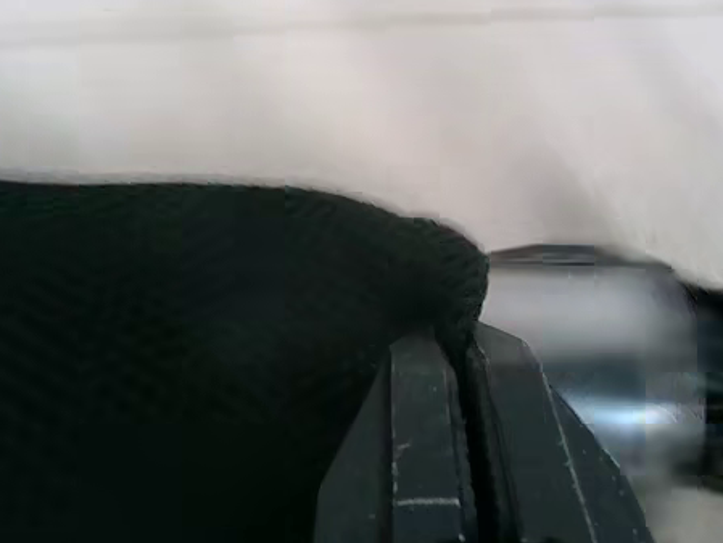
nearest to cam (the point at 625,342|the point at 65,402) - The point at 65,402
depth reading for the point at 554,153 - 25 centimeters
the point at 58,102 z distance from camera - 15 centimeters
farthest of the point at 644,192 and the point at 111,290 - The point at 644,192
